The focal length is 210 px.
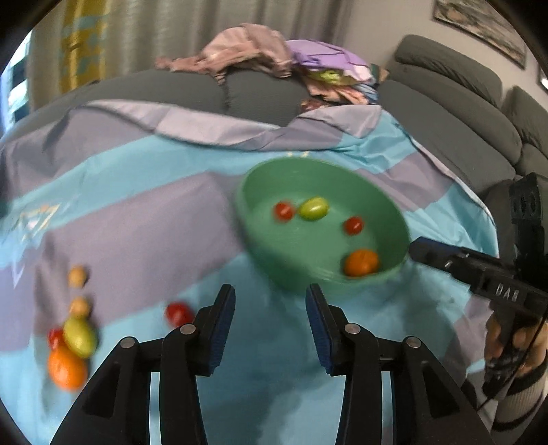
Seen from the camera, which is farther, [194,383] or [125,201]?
[125,201]

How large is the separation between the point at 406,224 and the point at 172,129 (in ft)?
1.566

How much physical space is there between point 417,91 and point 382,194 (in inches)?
29.00

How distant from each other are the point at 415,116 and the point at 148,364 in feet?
2.857

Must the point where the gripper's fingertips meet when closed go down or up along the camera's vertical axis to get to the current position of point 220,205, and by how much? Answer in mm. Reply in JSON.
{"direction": "up", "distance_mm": 72}

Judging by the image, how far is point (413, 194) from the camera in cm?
47.8

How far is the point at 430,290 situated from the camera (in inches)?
9.67

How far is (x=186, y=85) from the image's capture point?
1.312 ft

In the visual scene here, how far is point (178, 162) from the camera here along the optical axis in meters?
0.376

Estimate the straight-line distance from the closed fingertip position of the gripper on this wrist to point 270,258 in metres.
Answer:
0.048

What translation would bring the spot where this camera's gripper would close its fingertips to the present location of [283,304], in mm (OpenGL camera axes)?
(10, -30, -59)

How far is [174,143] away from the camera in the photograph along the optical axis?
1.349 feet

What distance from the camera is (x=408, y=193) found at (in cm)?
47.8

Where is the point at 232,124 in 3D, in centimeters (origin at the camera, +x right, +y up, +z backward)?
(-9.4, 25.8, -43.7)

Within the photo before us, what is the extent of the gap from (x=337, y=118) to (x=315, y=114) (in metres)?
0.069

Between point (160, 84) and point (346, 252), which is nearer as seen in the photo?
point (346, 252)

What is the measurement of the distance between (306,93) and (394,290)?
615mm

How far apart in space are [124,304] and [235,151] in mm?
362

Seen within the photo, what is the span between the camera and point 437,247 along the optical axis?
5.12 inches

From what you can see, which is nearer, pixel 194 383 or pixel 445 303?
pixel 194 383

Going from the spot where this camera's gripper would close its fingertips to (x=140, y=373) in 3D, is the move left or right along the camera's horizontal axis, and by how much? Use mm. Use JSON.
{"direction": "left", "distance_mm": 49}

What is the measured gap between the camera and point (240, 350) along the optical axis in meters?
0.163

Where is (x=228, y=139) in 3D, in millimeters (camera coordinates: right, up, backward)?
(-100, 213, -430)

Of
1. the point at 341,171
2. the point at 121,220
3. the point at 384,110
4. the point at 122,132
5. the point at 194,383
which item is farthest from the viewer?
the point at 384,110

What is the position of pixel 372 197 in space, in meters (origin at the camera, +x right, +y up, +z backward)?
(0.143, 0.054, -0.277)

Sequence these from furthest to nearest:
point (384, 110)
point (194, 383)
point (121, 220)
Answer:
1. point (384, 110)
2. point (121, 220)
3. point (194, 383)

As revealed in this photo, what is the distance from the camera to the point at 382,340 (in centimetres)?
7.2
